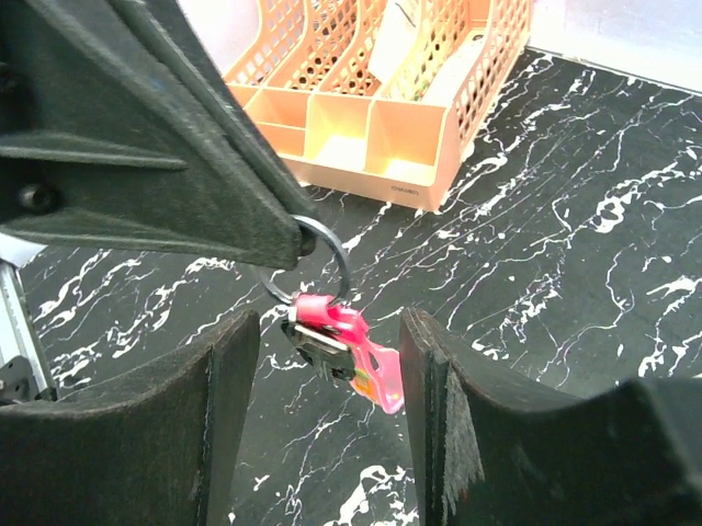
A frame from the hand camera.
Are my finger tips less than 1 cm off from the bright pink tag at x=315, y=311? no
